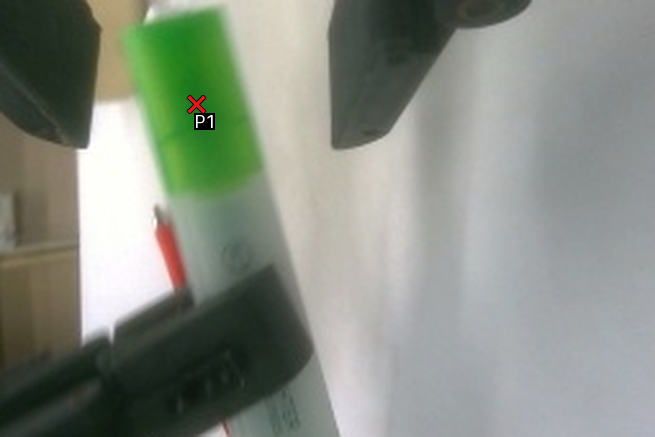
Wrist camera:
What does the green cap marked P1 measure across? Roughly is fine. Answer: 0.02 m
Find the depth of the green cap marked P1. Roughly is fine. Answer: 0.12 m
